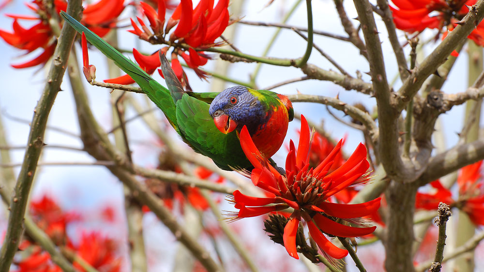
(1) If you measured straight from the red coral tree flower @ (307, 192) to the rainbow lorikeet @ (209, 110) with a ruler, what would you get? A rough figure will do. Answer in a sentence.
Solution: The real-world distance between the red coral tree flower @ (307, 192) and the rainbow lorikeet @ (209, 110) is approximately 171 mm.
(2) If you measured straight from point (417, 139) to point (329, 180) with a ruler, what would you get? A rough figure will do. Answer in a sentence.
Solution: The real-world distance between point (417, 139) and point (329, 180) is approximately 220 mm.
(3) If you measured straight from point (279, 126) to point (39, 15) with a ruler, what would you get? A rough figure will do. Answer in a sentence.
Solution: The real-world distance between point (279, 126) and point (39, 15) is approximately 311 mm.
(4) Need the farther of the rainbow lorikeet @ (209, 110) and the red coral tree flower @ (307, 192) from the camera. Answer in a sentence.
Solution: For the rainbow lorikeet @ (209, 110) versus the red coral tree flower @ (307, 192), the deeper object is the rainbow lorikeet.
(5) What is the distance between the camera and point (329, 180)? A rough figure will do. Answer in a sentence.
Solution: The estimated depth of point (329, 180) from the camera is 508 mm.
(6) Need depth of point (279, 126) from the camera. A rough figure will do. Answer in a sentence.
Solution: Relative to the camera, point (279, 126) sits at a depth of 635 mm.
